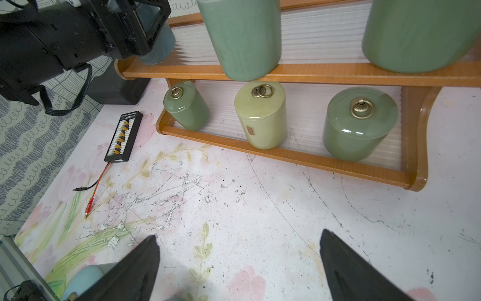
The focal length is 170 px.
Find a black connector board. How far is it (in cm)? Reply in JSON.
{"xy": [123, 137], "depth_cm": 46.6}
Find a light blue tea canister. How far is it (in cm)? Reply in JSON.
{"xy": [162, 44], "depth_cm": 28.1}
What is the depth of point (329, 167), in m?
0.262
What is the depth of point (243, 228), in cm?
28.9
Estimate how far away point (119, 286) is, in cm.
6.7
